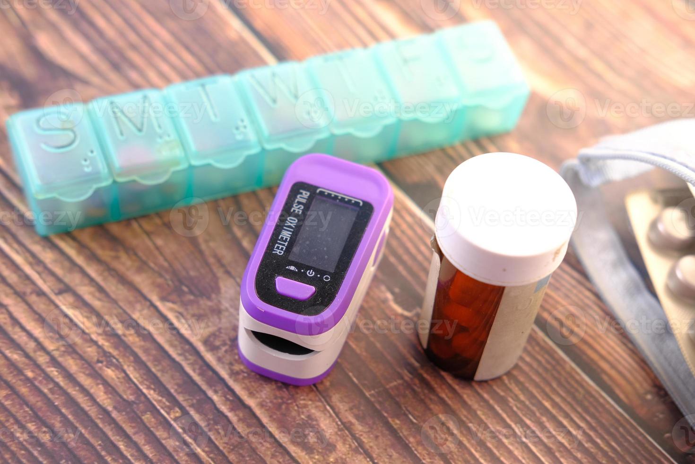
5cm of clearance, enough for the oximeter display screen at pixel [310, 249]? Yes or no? yes
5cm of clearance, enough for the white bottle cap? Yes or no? yes
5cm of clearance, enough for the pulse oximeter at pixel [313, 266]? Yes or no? yes
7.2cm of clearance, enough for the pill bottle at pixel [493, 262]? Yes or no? yes
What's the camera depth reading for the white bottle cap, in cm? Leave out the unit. 30.4
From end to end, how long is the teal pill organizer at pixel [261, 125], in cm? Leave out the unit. 15.3
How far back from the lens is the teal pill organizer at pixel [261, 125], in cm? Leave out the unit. 36.9
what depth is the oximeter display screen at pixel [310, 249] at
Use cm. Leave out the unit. 33.0
